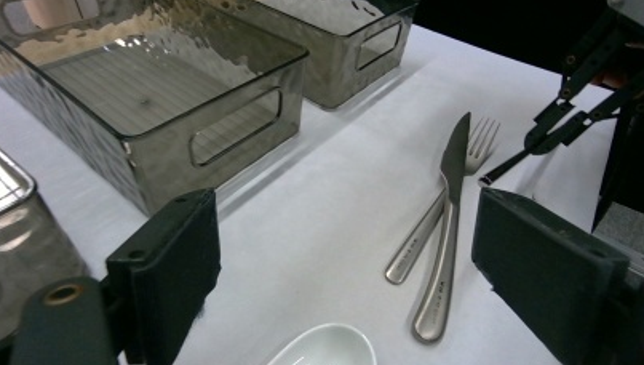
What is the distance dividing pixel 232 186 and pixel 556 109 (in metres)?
0.248

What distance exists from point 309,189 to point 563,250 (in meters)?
0.210

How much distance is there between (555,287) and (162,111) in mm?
323

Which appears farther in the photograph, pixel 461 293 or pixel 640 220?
pixel 640 220

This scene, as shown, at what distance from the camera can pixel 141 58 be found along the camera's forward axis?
373mm

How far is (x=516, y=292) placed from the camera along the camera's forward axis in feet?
0.268

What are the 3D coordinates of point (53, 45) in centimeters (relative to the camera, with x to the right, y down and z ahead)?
(-27.2, -13.9, 34.7)

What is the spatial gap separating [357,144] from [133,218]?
18.8cm

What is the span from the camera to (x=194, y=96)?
1.094 ft

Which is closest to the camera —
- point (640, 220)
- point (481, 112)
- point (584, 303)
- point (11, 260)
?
point (584, 303)

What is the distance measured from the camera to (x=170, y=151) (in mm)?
201

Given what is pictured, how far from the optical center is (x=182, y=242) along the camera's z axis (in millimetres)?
75

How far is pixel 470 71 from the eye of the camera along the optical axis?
1.431 feet

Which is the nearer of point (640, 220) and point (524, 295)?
point (524, 295)

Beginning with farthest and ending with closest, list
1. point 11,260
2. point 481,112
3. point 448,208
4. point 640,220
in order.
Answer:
point 640,220, point 481,112, point 448,208, point 11,260

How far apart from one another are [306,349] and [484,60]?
436 mm

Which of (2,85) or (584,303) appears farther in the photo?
(2,85)

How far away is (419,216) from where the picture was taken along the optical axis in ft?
0.864

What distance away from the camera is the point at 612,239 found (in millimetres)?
1117

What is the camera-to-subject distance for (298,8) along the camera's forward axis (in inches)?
18.93

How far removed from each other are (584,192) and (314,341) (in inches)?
10.64

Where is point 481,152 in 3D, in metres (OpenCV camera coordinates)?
(0.148, -0.027, 0.321)

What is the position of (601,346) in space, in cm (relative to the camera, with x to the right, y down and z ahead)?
(5.3, 3.1, 6.5)
